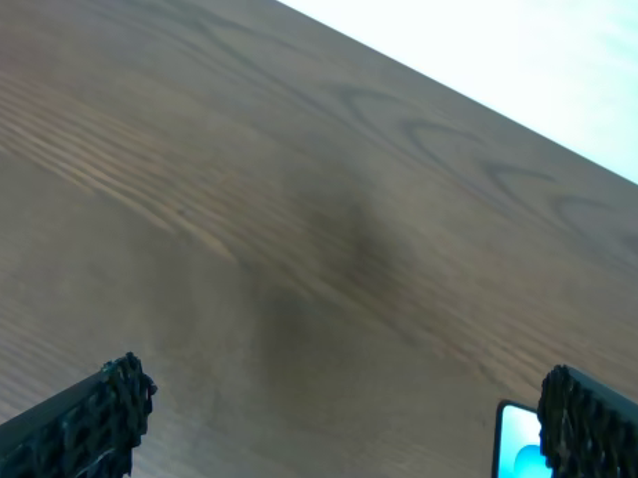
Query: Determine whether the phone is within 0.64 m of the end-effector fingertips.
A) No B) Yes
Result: B
